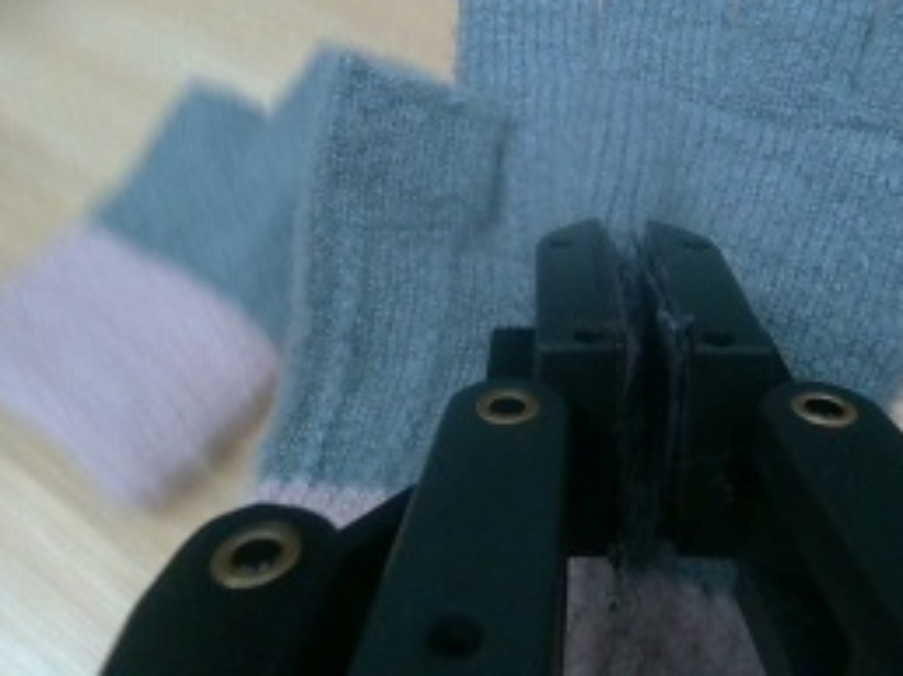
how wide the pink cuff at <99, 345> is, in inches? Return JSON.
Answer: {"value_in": 2.0}
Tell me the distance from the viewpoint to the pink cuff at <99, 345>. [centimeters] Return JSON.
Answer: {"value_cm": 19.1}
